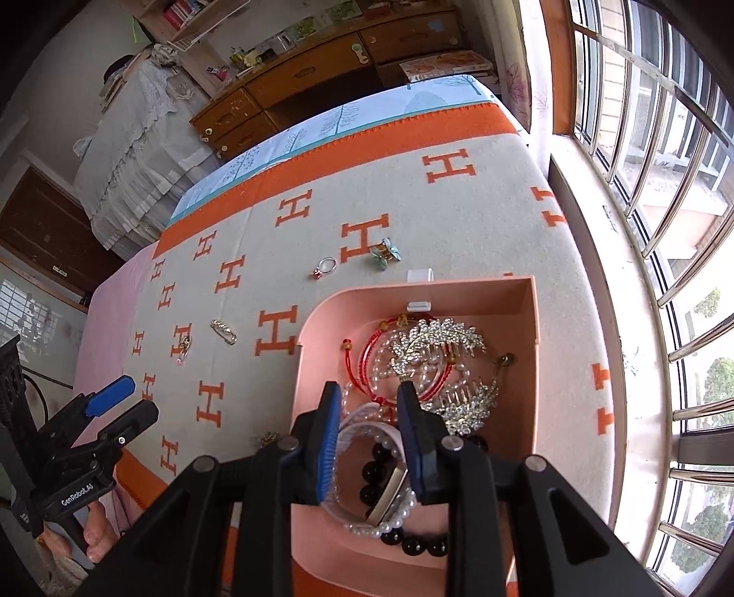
### i need the depth for the spot at 189,497
Give it in cm.
5.1 centimetres

### Calculate the distance from the spot at 303,208 to the spot at 398,380. Give it in cm.
21.6 centimetres

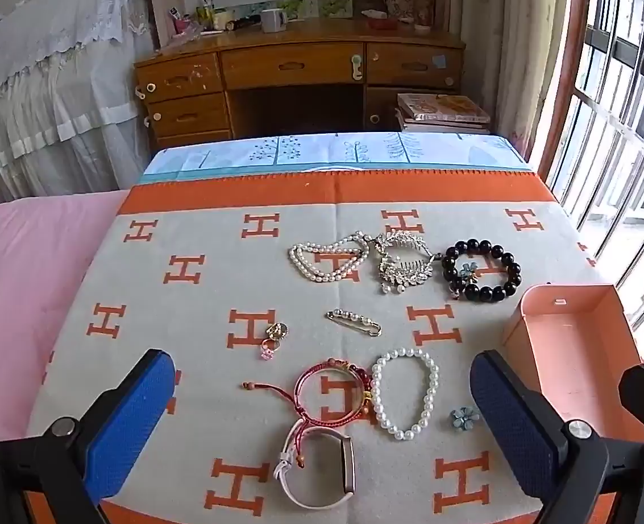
### i need the depth for the spot at 75,120
Give it in cm.
105.0 centimetres

### Calculate the distance from the spot at 256,8 to the spot at 92,12. Give it in cm.
75.0 centimetres

